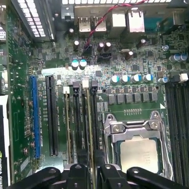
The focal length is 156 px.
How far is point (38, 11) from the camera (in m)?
0.128
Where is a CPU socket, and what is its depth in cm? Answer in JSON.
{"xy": [140, 151], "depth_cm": 17.7}
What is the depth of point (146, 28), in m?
0.190
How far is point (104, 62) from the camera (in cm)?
18.9
